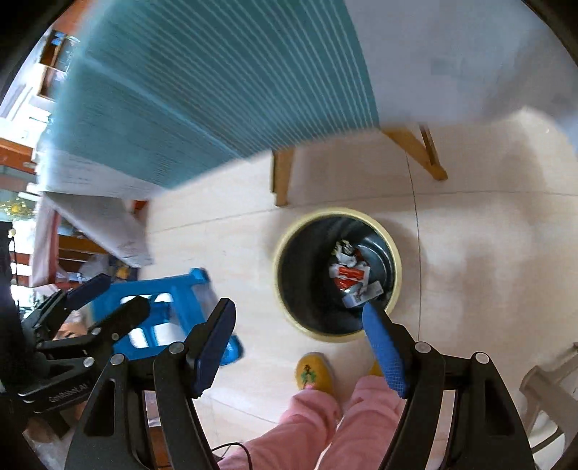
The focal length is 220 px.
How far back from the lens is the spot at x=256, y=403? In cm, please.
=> About 69.8 centimetres
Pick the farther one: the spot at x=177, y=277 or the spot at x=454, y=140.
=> The spot at x=177, y=277
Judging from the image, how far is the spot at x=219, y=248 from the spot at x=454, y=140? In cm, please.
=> About 90.3 centimetres
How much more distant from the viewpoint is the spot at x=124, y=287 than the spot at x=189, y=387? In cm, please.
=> About 49.6 centimetres
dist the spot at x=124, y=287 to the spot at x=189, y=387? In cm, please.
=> About 72.8 centimetres
